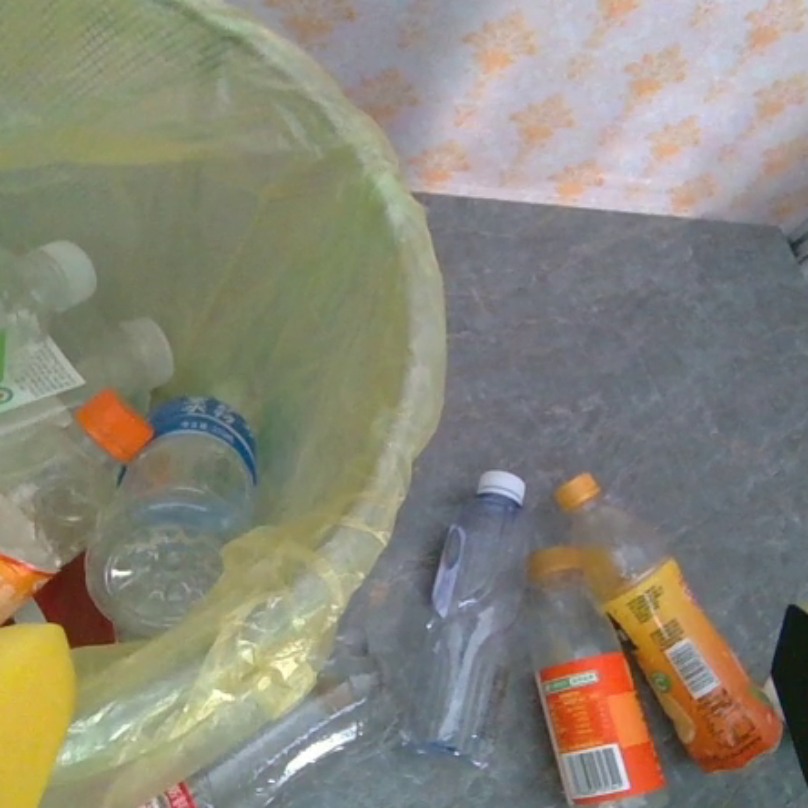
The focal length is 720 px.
Operator: I need to point straight at the orange-labelled bottle at column 725, row 721. How much left/right, how much up/down? Answer in a sentence.
Robot: Pointing the fingers straight at the orange-labelled bottle at column 725, row 721 calls for a shift of 19.2 centimeters to the right and 31.6 centimeters down.
Operator: I need to point straight at the bin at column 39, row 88. How much left/right, how much up/down? Answer in a sentence.
Robot: Pointing the fingers straight at the bin calls for a shift of 15.1 centimeters to the left and 5.3 centimeters up.
Operator: I need to point straight at the orange-label bottle at column 605, row 748. How much left/right, how much up/down? Answer in a sentence.
Robot: Pointing the fingers straight at the orange-label bottle at column 605, row 748 calls for a shift of 10.7 centimeters to the right and 29.8 centimeters down.
Operator: Determine if the end effector, advanced 13 centimeters along its pointing direction, would still be short of the orange-label bottle at column 605, row 748. Write 1 for yes and 0 for no.
Robot: 1
Operator: Please estimate how far the orange-labelled bottle at column 725, row 721 lies ahead of the gripper tips along its pointing axis. Answer in a sentence.
Robot: Moving straight along its axis, the tool tip reaches the level of the orange-labelled bottle at column 725, row 721 after 24.0 centimeters.
Operator: How far forward until the jaws are level with the bin? Answer in a sentence.
Robot: Measured along the approach axis, the fingertips are short of the bin by 22.9 centimeters.
